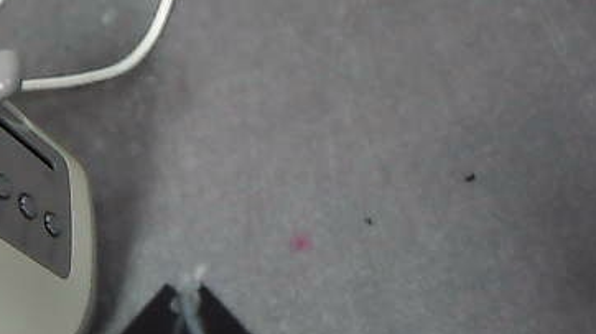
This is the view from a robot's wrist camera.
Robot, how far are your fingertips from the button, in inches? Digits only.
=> 9.4
